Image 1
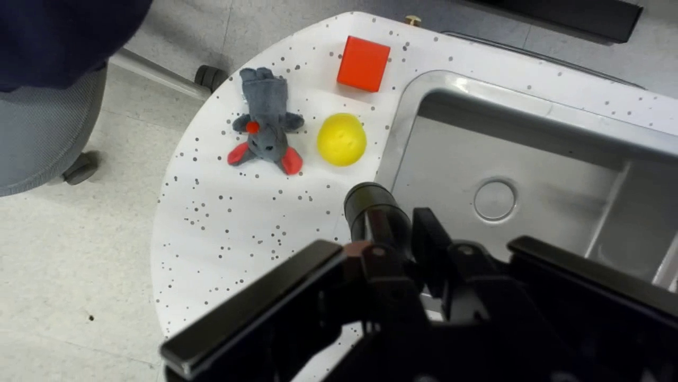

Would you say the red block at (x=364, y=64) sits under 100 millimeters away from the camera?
no

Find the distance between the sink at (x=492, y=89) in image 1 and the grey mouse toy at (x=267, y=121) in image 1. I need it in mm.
162 millimeters

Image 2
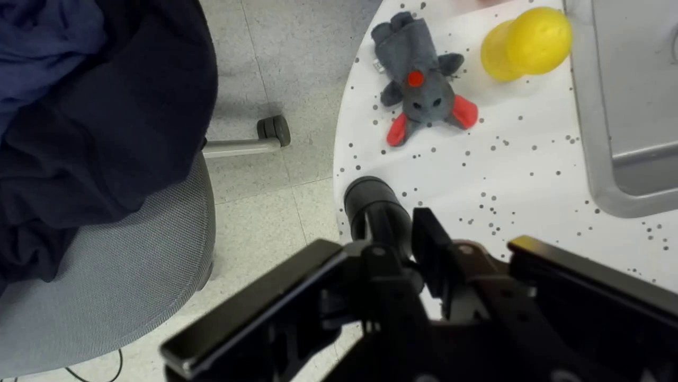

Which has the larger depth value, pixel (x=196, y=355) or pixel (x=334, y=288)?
pixel (x=334, y=288)

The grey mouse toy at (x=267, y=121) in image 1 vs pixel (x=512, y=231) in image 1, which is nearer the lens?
the grey mouse toy at (x=267, y=121) in image 1

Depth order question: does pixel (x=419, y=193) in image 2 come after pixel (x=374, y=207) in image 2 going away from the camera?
yes

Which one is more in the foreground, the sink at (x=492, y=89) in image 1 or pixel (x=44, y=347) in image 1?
the sink at (x=492, y=89) in image 1

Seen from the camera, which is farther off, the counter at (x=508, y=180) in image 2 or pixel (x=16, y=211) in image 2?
pixel (x=16, y=211) in image 2

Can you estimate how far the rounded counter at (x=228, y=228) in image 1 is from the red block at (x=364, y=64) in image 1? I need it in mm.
161 millimeters

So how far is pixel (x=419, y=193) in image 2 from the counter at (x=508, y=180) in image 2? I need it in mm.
56 millimeters

